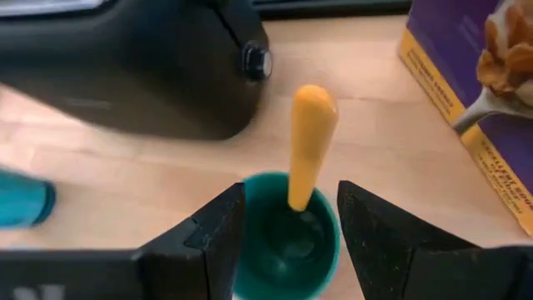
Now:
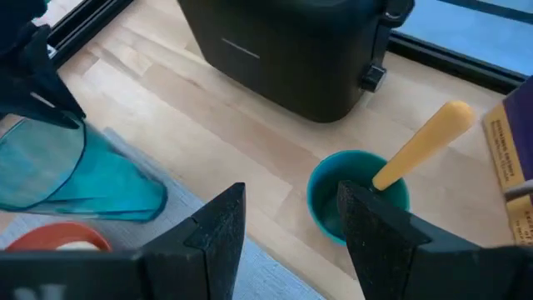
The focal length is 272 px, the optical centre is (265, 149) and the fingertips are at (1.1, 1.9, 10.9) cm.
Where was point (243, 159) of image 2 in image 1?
[169, 215]
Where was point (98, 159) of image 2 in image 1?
out of view
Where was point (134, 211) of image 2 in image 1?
out of view
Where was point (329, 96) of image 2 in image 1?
[213, 109]
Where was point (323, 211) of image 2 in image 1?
[270, 239]
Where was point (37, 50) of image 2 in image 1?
out of view
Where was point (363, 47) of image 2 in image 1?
[212, 39]
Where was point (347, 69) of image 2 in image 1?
[208, 71]
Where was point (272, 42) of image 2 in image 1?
[105, 83]
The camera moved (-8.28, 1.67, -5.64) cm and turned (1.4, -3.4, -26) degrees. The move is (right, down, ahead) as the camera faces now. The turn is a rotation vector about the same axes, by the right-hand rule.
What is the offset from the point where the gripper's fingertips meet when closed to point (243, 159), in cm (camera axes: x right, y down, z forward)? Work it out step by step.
Same point in image 1: (169, 215)
Lens distortion: small
With the camera's turn undone = (169, 215) rotated by (-1.4, 3.4, 26) degrees = (166, 176)
Parallax in x = 166 - 243 = -77 px
Pixels from centre = 166 - 265 = -99 px
Depth = (focal length * move right - pixels from centre * move ahead) / parallax = (272 * (-8.28) - (-99) * (-5.64)) / (-77) = (-2252.16 - 558.36) / (-77) = -2810.52 / (-77) = 36.5 cm
Right of the camera = (x - centre x) * depth / focal length = (243 - 265) * 36.5 / 272 = -3.0 cm
Down from the camera = (y - centre y) * depth / focal length = (159 - 149) * 36.5 / 272 = 1.3 cm
Offset = (right, down, depth) - fingertips = (-3.0, 1.3, 36.5) - (1.1, 1.9, 10.9) = (-4.1, -0.6, 25.6) cm
Between the fingers? no
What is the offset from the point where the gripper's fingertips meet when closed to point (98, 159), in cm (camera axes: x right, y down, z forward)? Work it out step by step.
Same point in image 1: out of view, so can't triangulate
Estimated depth ≈ 22.6 cm
Right of the camera = (x - centre x) * depth / focal length = (98 - 265) * 22.6 / 272 = -13.9 cm
Down from the camera = (y - centre y) * depth / focal length = (159 - 149) * 22.6 / 272 = 0.8 cm
Offset = (right, down, depth) - fingertips = (-13.9, 0.8, 22.6) - (1.1, 1.9, 10.9) = (-15.0, -1.1, 11.7) cm
Between the fingers? no
